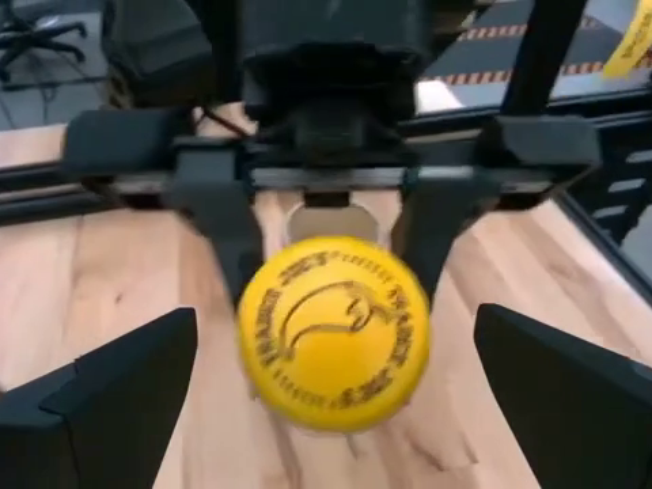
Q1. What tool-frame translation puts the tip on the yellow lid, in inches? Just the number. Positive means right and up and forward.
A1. [-0.1, +0.2, +0.0]

